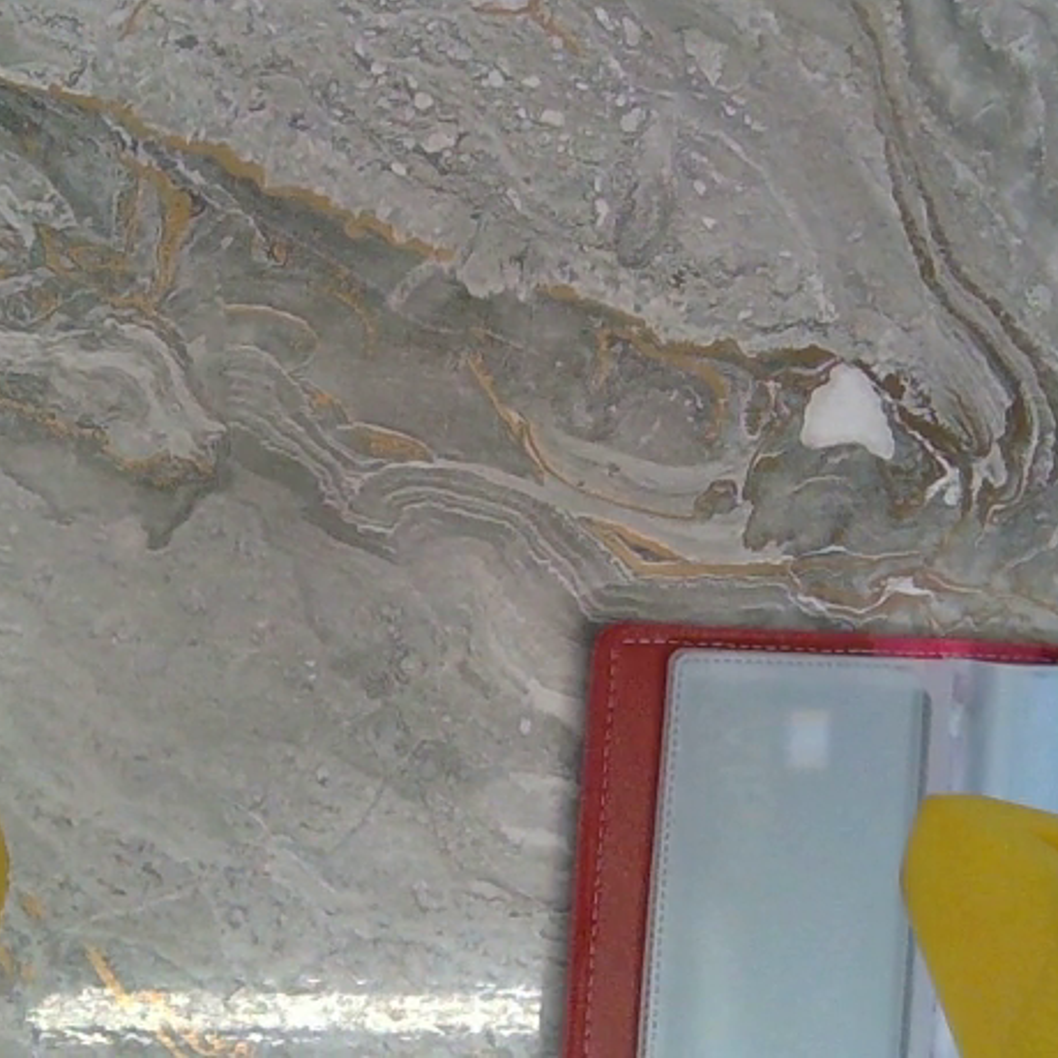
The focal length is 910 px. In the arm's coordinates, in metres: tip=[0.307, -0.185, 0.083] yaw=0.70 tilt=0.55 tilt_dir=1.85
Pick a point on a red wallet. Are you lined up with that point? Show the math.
Red wallet: pixel (630, 655)
Going straight down, the gripper lands at: (358, 722)
Gap right in the picture ~ 0.049 m
Gap up in the picture ~ 0.011 m
Picture right, in the arm's axes = (cos(yaw), sin(yaw)) = (cos(0.70), sin(0.70)) = (0.765, 0.644)
Picture up, in the arm's axes = (-sin(yaw), cos(yaw)) = (-0.644, 0.765)
Move = gap right * picture right + gap up * picture up = 0.049 * (0.765, 0.644) + 0.011 * (-0.644, 0.765) = (0.030, 0.040) m
Goal = tip + move = (0.307, -0.185) + (0.030, 0.040) = (0.337, -0.145) m
Length of the move = sqrt(0.030**2 + 0.040**2) = 0.050 m
Lined up (within 0.02 m)? 0.050 >= 0.02, so no
